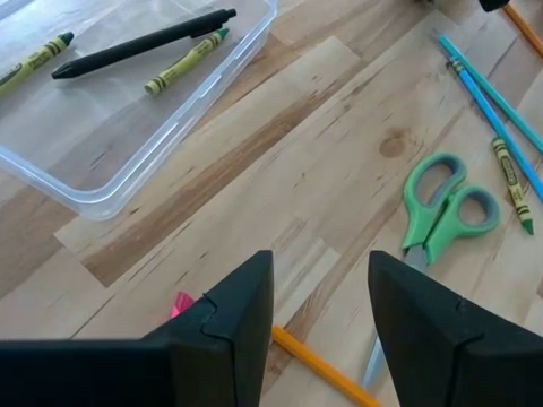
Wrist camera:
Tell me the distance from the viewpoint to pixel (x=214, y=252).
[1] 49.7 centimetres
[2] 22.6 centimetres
[2] 22.6 centimetres
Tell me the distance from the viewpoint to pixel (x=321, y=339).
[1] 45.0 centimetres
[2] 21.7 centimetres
[2] 21.7 centimetres
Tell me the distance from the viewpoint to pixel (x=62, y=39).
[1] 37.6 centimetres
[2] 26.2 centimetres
[2] 26.2 centimetres
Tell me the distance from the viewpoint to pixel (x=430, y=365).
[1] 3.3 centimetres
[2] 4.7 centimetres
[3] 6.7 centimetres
[3] 6.7 centimetres
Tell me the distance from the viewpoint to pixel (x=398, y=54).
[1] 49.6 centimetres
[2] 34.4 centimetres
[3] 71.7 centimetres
[2] 34.4 centimetres
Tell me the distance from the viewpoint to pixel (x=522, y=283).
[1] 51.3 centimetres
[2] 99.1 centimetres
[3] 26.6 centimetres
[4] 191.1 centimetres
[3] 26.6 centimetres
